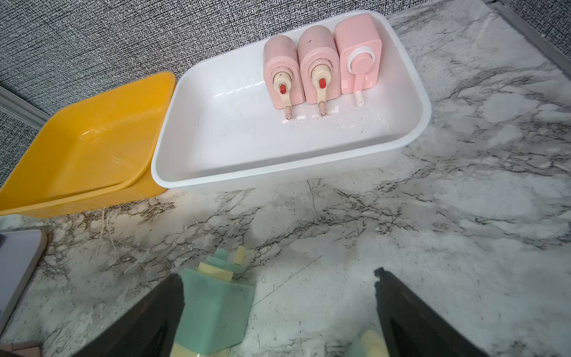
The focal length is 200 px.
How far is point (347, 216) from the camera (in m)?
0.248
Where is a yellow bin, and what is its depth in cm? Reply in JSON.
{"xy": [82, 169], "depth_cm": 45.8}
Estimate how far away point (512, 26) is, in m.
0.307
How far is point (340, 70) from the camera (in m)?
0.289
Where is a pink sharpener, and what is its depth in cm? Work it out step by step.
Location: (357, 37)
Opposite edges: (340, 62), (380, 57)
Size in the image = sqrt((380 - 340)^2 + (62 - 57)^2) = 40 px
Physical size ≈ 5.6 cm
Distance from the camera = focal length * physical size / size in the image = 200 * 5.6 / 40 = 28.0 cm
